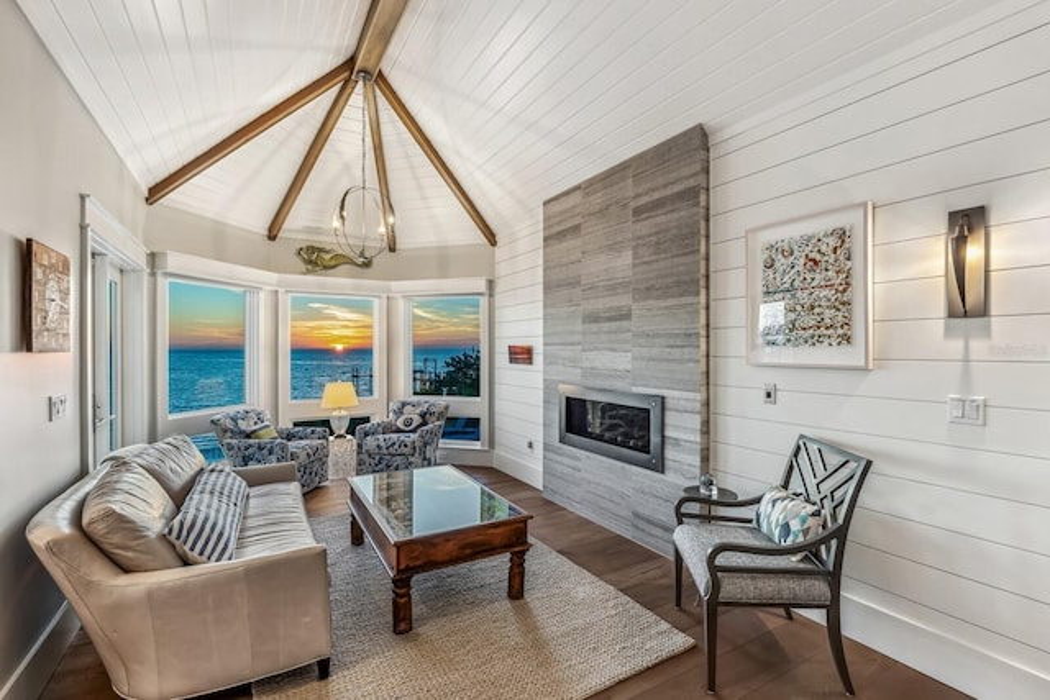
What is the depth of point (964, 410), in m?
2.102
